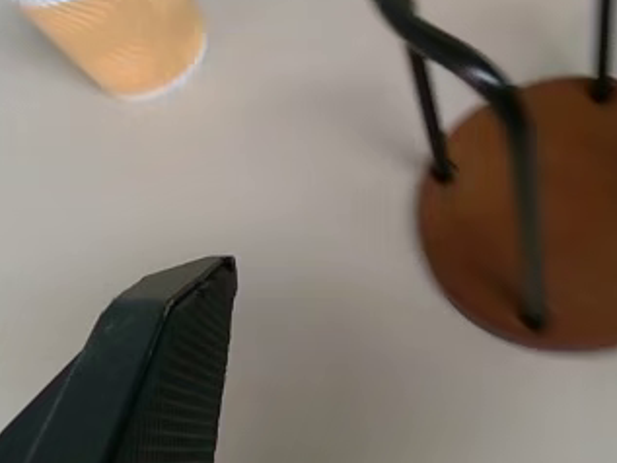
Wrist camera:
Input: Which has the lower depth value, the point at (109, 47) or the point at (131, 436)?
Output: the point at (131, 436)
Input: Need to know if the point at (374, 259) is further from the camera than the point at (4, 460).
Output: yes
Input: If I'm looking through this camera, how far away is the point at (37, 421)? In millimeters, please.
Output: ~68 mm
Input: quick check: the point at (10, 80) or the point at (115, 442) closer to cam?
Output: the point at (115, 442)
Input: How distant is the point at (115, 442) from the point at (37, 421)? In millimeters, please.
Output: ~8 mm
